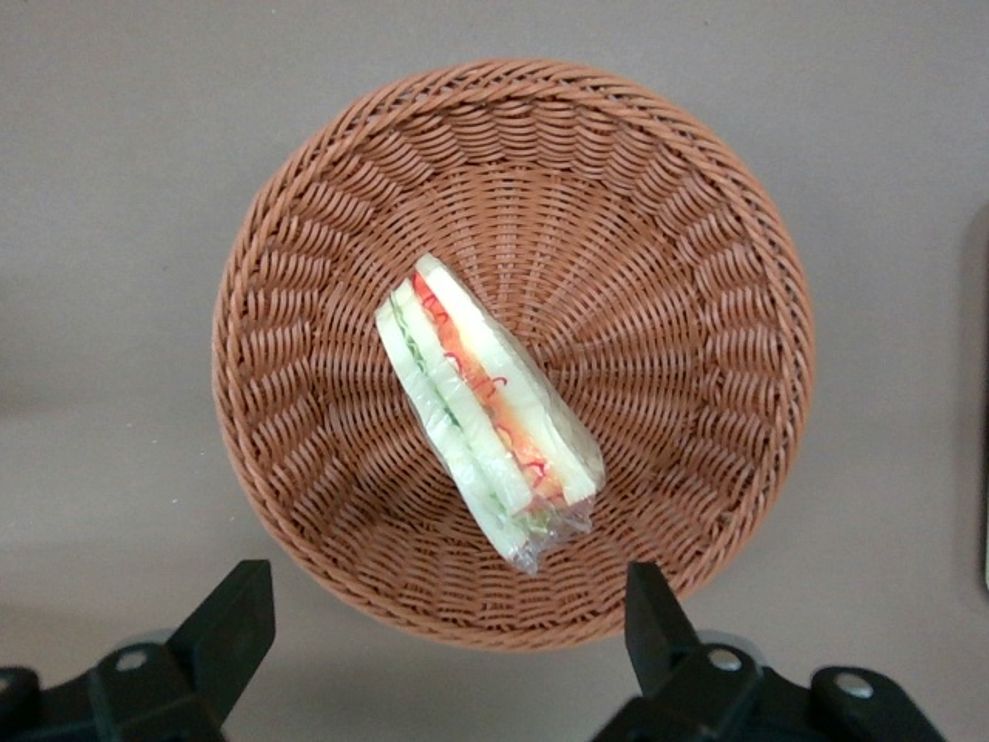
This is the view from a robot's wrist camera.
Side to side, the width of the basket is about 29.0 centimetres.
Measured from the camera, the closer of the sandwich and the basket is the sandwich.
